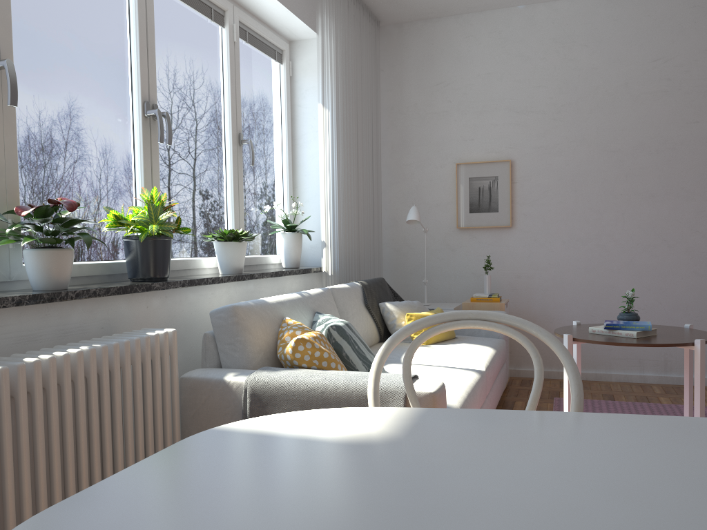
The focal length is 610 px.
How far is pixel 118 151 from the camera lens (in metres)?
2.57

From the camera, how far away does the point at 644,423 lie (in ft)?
3.09

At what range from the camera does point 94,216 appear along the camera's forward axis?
2.44 m

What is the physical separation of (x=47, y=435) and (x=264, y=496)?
4.26 feet

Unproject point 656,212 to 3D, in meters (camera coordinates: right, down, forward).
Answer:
(2.23, -0.46, 4.51)

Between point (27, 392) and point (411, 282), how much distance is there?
380 cm

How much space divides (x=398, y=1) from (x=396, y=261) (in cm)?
203

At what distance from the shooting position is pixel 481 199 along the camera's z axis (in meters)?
4.88

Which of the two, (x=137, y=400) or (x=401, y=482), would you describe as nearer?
(x=401, y=482)

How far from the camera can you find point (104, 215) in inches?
98.2

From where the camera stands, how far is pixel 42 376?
1640mm

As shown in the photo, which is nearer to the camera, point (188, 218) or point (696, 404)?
point (696, 404)

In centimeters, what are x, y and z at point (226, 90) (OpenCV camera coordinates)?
(-70, -102, 336)

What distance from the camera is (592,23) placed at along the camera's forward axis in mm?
4591

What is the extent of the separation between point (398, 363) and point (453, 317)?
6.44 ft

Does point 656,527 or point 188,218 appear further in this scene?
point 188,218

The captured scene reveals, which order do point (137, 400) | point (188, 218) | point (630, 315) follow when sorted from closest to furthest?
point (137, 400) < point (630, 315) < point (188, 218)

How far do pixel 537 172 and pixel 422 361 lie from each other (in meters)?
2.24

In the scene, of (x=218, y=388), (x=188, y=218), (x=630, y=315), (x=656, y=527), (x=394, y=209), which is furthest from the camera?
(x=394, y=209)

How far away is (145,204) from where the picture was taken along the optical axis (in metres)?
2.67

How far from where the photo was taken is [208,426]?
2216 mm

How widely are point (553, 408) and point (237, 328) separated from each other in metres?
2.39

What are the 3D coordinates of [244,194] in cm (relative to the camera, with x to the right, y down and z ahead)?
(-64, -47, 357)
